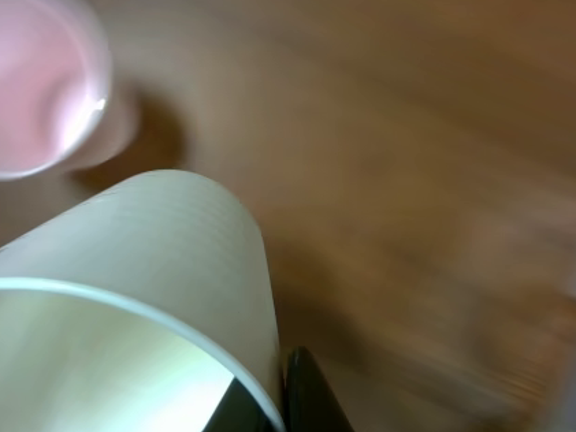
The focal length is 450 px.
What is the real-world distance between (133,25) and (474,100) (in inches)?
7.94

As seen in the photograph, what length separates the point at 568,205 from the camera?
267 mm

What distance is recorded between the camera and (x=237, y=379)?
7.6 cm

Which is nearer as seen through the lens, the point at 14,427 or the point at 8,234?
the point at 14,427

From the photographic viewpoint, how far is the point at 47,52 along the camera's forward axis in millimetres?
224

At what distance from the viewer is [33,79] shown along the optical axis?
0.753 feet

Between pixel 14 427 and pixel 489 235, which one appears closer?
pixel 14 427

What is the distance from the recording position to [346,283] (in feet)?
0.858

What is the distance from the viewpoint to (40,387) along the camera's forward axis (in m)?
0.119

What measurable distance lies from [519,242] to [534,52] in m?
0.113

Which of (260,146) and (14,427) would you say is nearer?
(14,427)

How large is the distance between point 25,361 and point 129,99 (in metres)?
0.170

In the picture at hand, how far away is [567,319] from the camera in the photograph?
27.0 centimetres

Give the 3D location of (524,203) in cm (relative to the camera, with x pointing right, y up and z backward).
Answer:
(14.2, 0.8, -26.5)

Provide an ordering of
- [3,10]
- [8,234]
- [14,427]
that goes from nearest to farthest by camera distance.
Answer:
[14,427] < [3,10] < [8,234]

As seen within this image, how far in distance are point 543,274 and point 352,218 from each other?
0.122 meters

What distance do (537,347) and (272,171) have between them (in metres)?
0.192

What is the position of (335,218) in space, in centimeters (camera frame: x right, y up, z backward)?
(2.8, -0.1, -25.9)

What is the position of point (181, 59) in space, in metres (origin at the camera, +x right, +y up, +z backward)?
(-0.061, 0.089, -0.250)

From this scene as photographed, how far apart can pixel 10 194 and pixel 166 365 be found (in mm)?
173

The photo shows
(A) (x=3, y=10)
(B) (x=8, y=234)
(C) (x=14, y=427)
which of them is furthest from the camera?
(B) (x=8, y=234)

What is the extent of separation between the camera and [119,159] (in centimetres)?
25.1

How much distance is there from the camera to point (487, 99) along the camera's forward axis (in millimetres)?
261
